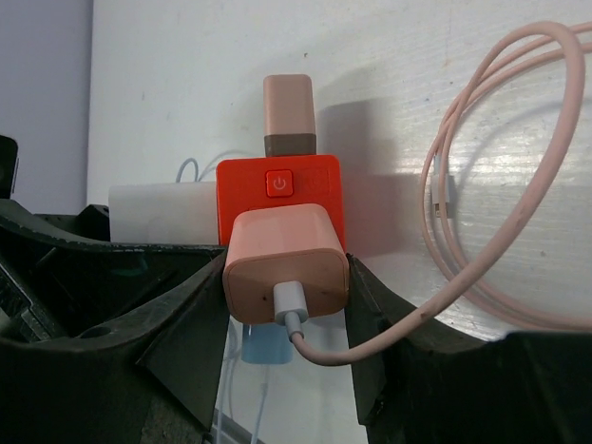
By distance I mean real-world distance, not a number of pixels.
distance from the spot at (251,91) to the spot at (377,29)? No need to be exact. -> Looks like 0.12 meters.
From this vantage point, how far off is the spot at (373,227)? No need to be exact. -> I'd estimate 0.21 meters.
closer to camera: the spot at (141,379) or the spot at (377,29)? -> The spot at (141,379), I think.
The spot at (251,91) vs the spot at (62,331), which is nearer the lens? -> Looks like the spot at (62,331).
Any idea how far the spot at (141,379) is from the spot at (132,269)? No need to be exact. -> 0.11 meters
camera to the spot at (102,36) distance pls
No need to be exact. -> The spot at (102,36) sits about 0.58 meters away.
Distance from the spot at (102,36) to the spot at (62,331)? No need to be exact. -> That's roughly 0.58 meters.
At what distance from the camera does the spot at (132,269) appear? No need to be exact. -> Somewhere near 0.17 meters.
